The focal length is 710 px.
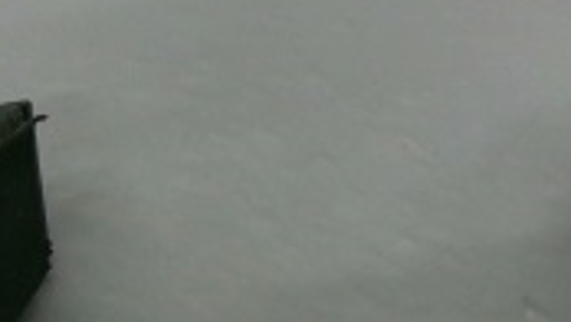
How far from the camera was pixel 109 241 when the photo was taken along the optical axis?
0.332 ft

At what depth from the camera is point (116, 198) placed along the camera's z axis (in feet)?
0.340

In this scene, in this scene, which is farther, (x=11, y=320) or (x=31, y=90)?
(x=31, y=90)

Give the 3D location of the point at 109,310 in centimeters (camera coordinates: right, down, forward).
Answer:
(-2.3, 2.0, 9.8)

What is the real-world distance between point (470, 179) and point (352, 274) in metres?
0.023

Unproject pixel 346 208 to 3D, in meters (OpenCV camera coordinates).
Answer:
(0.009, 0.007, 0.104)

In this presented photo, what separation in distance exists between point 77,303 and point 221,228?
2.2 cm

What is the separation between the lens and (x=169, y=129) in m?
0.108

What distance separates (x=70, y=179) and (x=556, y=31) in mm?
81

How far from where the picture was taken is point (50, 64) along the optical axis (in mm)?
112

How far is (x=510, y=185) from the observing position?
0.106 m

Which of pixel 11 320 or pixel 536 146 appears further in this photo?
pixel 536 146

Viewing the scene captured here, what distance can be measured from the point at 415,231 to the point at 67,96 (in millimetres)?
56

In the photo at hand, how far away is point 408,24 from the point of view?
0.381 ft

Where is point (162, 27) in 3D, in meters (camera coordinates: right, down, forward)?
(-0.020, -0.022, 0.115)

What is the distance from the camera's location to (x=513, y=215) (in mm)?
104

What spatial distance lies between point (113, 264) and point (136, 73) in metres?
0.030

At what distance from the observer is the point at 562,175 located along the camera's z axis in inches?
4.19

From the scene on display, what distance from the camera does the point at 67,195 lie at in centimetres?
10.4

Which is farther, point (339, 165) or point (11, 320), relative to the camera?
point (339, 165)

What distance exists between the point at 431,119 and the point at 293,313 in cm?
3.6
